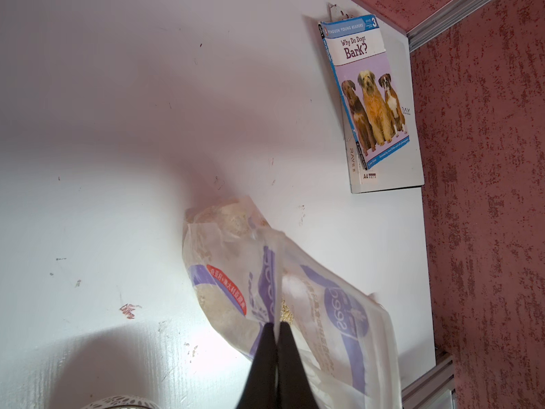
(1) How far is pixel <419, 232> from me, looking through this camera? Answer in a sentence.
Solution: Measured from the camera, pixel <419, 232> is 503 mm away.
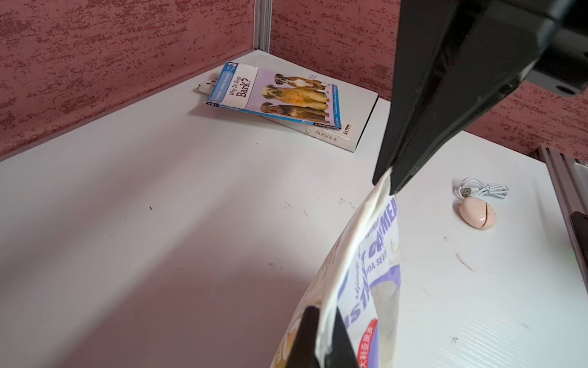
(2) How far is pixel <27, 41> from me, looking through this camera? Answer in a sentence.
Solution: Measured from the camera, pixel <27, 41> is 376 mm away.
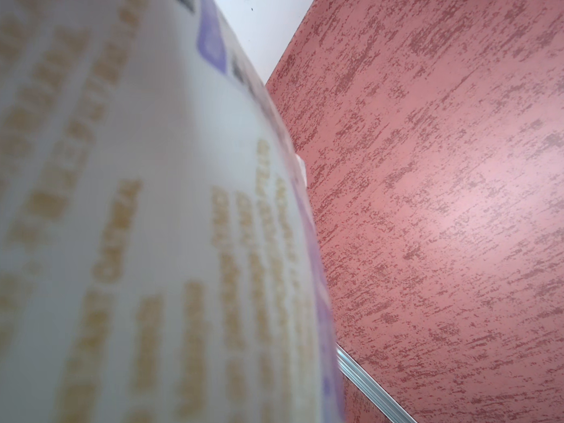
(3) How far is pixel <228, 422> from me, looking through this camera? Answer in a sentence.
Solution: Measured from the camera, pixel <228, 422> is 40 mm away.
